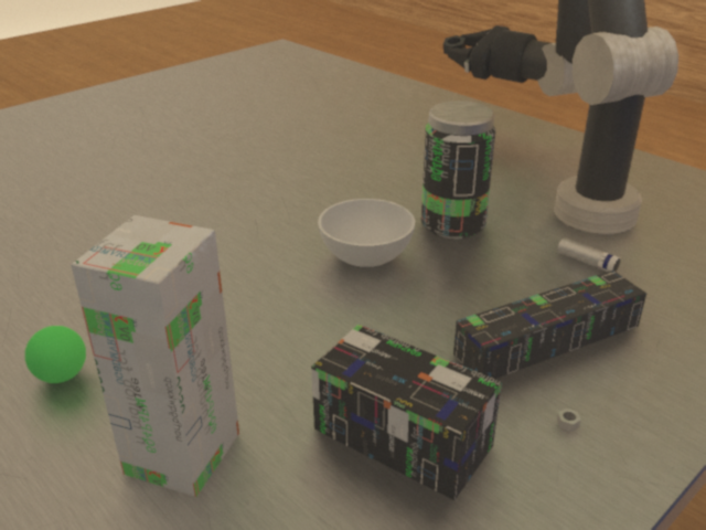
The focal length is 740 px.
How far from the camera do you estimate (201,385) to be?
1.685ft

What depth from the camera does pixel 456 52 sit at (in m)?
1.137

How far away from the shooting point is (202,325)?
1.638 ft

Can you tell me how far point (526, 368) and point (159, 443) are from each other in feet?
1.067

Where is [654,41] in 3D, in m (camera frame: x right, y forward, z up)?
(0.315, 0.768, 0.233)

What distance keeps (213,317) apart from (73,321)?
0.900ft

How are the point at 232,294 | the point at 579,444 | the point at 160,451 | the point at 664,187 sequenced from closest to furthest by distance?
1. the point at 160,451
2. the point at 579,444
3. the point at 232,294
4. the point at 664,187

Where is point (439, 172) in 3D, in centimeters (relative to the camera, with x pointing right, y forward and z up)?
(9.5, 81.0, 10.1)

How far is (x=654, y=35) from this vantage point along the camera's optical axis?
2.537 ft

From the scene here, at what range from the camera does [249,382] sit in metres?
0.645

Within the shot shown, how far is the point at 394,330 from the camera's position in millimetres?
706

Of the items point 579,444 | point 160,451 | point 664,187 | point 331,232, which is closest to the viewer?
point 160,451

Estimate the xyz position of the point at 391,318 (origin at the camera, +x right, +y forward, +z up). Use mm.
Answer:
(37, 723, -53)

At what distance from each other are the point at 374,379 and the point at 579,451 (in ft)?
0.573

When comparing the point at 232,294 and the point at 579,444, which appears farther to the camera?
the point at 232,294

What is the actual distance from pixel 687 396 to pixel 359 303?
0.312 m

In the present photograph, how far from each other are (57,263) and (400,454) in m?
0.471

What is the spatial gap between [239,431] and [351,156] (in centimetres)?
54.7

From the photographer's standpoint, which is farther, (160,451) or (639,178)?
(639,178)

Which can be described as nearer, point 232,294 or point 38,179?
point 232,294

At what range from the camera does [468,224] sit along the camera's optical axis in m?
0.838

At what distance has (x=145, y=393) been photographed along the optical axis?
49.7 centimetres

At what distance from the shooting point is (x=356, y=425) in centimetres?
56.1
